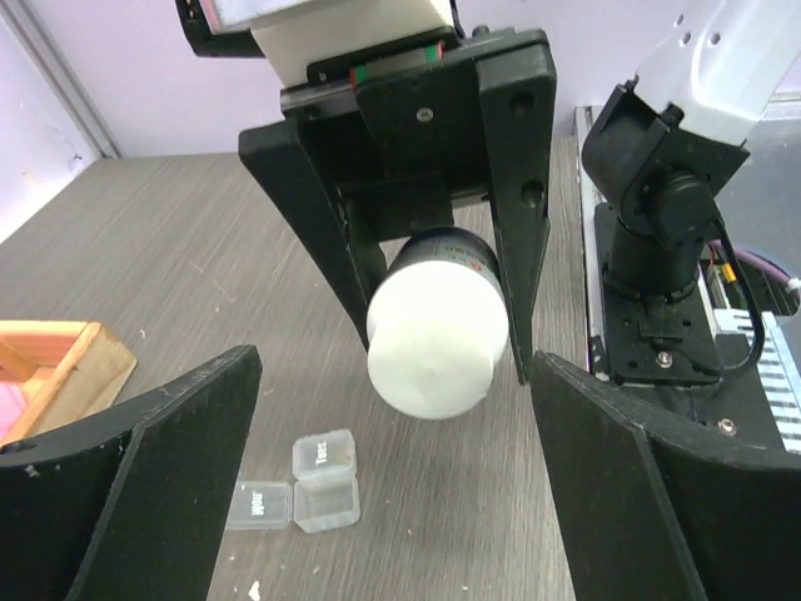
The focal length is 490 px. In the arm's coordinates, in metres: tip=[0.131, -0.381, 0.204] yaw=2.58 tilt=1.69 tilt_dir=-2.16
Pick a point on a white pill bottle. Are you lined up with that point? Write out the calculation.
White pill bottle: pixel (438, 319)
Going straight down, the gripper lands at: (458, 569)
Error right in the image ≈ 0.016 m (as if seen from straight overhead; perspective puts the point's pixel left of the landing spot)
Error up in the image ≈ 0.005 m
Image right, in the arm's axes = (cos(yaw), sin(yaw)) = (cos(2.58), sin(2.58)) = (-0.846, 0.533)
Image up, in the arm's axes = (-sin(yaw), cos(yaw)) = (-0.533, -0.846)
Move = error right × image right + error up × image up = 0.016 × (-0.846, 0.533) + 0.005 × (-0.533, -0.846) = (-0.016, 0.004) m
Target = tip + move = (0.131, -0.381) + (-0.016, 0.004) = (0.115, -0.377) m
Distance to move = √((-0.016)² + 0.004²) = 0.016 m
Lined up (within 0.02 m)? 0.016 < 0.02, so yes
